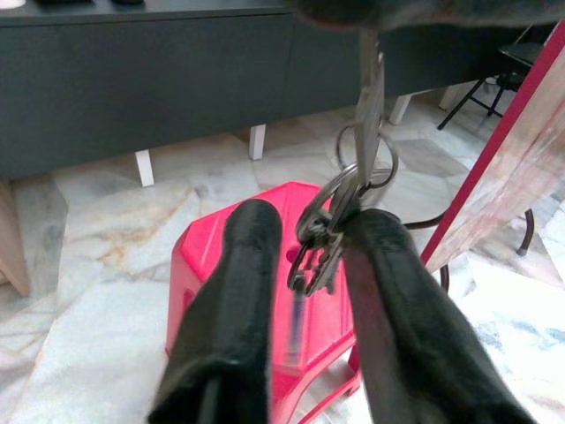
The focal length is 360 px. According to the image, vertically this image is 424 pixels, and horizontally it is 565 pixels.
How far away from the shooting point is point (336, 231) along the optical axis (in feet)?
0.346

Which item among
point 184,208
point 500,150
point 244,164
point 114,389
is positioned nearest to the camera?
point 500,150

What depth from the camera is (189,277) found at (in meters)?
0.514

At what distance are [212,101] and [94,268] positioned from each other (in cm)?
55.9

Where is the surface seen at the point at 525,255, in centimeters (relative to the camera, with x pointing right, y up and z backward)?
(84.7, -14.9, -125.8)

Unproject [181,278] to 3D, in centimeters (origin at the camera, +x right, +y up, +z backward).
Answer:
(-16.1, -10.1, -55.2)

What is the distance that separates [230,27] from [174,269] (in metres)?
0.628

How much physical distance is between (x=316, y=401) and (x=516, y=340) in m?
0.624

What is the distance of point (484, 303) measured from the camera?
1086 millimetres

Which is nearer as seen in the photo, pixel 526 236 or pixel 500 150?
pixel 500 150

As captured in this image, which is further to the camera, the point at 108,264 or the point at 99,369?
the point at 108,264

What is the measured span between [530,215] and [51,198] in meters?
1.551

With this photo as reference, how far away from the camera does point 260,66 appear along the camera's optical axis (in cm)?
99.4

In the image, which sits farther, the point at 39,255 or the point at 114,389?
the point at 39,255

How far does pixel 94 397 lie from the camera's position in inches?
30.06

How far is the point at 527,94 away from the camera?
48.1 cm

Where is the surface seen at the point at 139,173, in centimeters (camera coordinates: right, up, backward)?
(-46.9, 12.8, -114.6)

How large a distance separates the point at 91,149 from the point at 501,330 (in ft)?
4.032

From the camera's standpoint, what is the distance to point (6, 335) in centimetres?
82.3

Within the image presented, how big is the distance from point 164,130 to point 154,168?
1.078 feet

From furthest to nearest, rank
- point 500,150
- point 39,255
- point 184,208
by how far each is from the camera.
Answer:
point 184,208 → point 39,255 → point 500,150

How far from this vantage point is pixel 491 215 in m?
0.787

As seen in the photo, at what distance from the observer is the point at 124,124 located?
0.897 m
